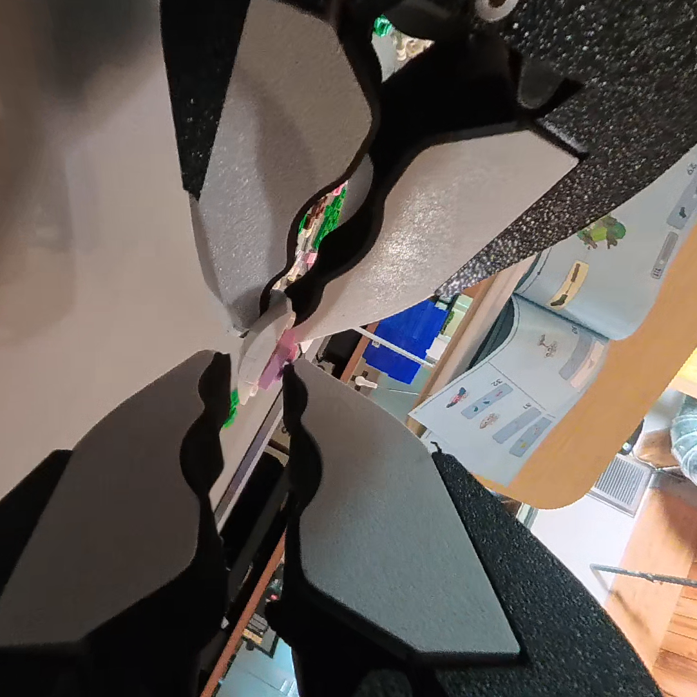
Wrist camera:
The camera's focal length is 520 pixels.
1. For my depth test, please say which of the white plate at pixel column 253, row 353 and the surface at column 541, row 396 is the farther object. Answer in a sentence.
Seen from the camera, of the white plate at pixel column 253, row 353 and the surface at column 541, row 396 the further one is the surface at column 541, row 396.
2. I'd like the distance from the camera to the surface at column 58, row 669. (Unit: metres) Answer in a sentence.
The camera sees the surface at column 58, row 669 at a depth of 0.051 m.
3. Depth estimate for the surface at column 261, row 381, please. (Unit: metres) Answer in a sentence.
In this image, the depth of the surface at column 261, row 381 is roughly 0.137 m.
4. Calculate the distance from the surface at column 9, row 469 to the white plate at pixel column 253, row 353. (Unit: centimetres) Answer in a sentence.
The segment joining the surface at column 9, row 469 and the white plate at pixel column 253, row 353 has a length of 8.1 cm.
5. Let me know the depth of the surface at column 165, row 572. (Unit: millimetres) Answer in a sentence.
The surface at column 165, row 572 sits 65 mm from the camera.
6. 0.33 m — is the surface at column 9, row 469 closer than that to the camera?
yes
